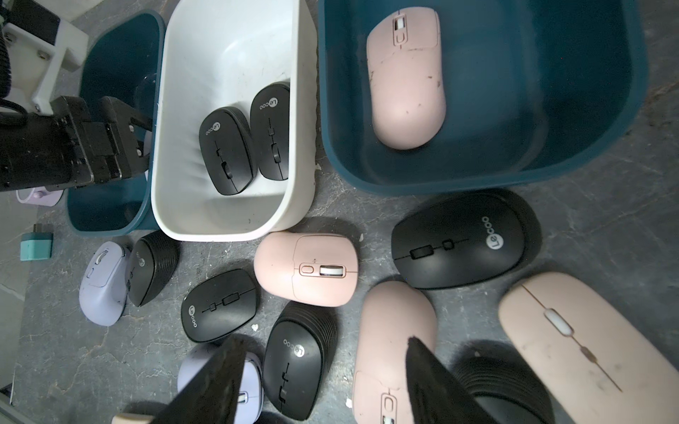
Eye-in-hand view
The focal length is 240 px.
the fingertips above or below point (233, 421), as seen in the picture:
above
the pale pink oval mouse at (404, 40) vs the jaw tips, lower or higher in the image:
higher
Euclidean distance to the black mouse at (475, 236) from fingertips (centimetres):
12.3
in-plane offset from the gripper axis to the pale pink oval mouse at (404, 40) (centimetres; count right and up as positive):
(5.9, 11.7)
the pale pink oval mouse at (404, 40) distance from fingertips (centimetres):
20.7
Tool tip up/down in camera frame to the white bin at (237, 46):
up
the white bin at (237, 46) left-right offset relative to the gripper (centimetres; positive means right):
-11.3
